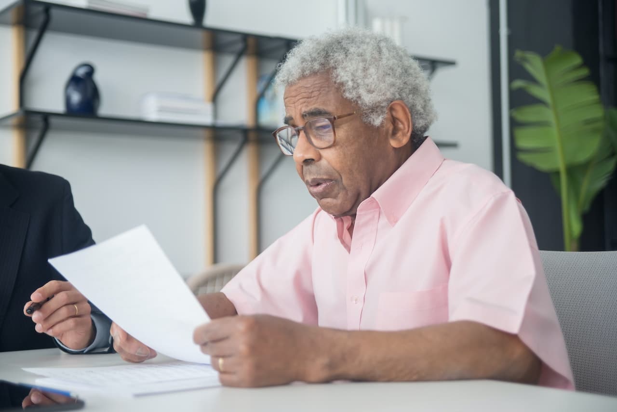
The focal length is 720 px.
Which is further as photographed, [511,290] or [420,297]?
[420,297]

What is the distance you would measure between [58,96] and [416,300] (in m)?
2.18

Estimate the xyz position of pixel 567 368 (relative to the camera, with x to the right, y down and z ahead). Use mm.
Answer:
(340, 214, 945)

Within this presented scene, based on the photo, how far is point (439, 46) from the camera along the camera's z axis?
12.7 feet

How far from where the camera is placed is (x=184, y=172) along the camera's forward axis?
3.16m

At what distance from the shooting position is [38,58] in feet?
9.27

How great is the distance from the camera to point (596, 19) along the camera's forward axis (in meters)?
3.74

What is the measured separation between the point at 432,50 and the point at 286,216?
1.23m

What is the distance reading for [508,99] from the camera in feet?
12.8

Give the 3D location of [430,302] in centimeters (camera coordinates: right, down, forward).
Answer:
(19, 15, 111)

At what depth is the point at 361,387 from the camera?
0.83m

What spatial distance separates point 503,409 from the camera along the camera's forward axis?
0.72 metres

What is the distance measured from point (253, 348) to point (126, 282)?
198mm

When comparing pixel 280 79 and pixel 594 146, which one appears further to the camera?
pixel 594 146

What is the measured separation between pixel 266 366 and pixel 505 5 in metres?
3.54

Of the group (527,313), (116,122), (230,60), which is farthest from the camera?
(230,60)

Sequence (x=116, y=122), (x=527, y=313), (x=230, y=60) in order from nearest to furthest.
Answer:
1. (x=527, y=313)
2. (x=116, y=122)
3. (x=230, y=60)

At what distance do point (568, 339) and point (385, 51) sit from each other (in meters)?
0.58

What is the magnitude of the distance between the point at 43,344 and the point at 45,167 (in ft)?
4.64

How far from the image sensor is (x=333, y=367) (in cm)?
83

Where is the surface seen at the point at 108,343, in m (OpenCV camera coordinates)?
(-0.37, 0.26, 1.34)

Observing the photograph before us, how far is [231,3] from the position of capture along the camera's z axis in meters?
3.27

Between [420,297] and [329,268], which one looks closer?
[420,297]
